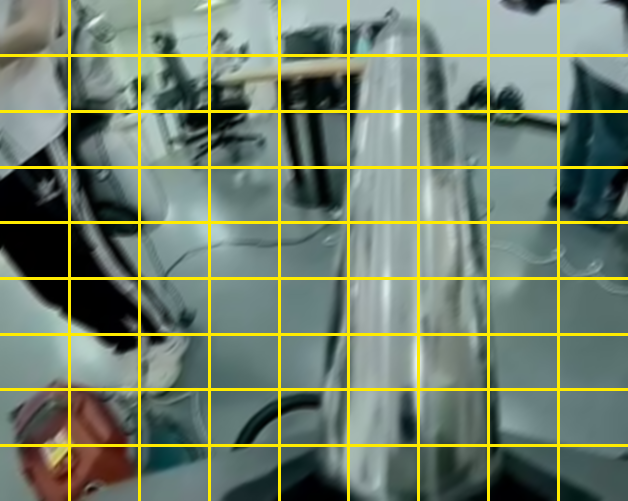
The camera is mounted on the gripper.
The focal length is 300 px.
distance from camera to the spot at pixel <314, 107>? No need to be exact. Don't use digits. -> Five feet
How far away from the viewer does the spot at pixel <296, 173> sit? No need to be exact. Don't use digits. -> Seven feet
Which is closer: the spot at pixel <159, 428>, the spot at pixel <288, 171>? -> The spot at pixel <159, 428>
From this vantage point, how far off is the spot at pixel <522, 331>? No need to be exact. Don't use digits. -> Three feet
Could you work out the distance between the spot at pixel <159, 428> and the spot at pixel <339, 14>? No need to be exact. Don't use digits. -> Seventeen feet
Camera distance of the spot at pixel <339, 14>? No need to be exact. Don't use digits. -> Thirteen feet
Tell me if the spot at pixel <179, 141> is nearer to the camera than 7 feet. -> No
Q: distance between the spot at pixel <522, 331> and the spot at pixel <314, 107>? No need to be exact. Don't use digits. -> Five feet
